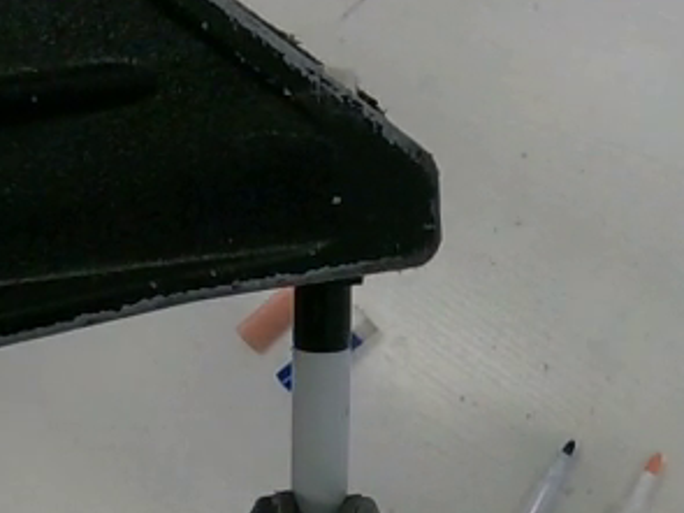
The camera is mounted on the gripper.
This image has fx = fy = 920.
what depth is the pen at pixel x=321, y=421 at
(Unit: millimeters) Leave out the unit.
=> 132
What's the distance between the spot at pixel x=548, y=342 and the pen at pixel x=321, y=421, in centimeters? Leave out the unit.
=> 20.0
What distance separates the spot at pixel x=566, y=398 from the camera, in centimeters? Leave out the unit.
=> 30.7
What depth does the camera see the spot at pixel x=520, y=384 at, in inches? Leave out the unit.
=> 12.4
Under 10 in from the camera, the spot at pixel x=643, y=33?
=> no
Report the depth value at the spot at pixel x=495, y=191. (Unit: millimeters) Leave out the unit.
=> 349
